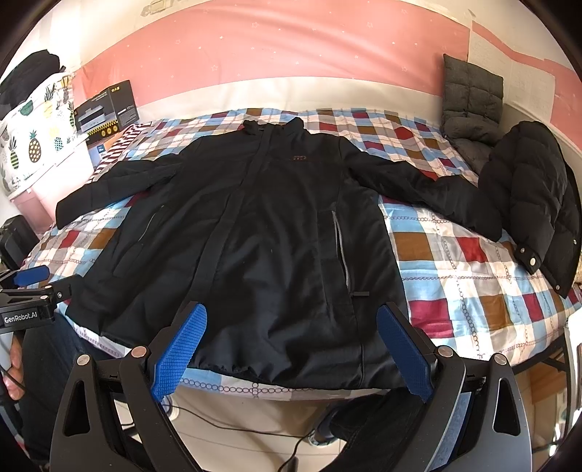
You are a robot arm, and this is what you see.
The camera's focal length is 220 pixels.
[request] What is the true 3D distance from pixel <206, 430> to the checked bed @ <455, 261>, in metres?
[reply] Best guess: 0.742 metres.
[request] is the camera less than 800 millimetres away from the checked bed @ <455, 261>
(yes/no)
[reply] yes
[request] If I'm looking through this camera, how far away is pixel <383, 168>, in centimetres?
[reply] It's 44.4 centimetres away.
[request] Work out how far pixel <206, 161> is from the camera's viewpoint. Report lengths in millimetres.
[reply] Pixel <206, 161> sits about 510 millimetres away.
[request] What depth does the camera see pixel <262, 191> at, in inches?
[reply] Close to 15.9 inches.
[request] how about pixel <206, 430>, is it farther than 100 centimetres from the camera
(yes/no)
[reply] no
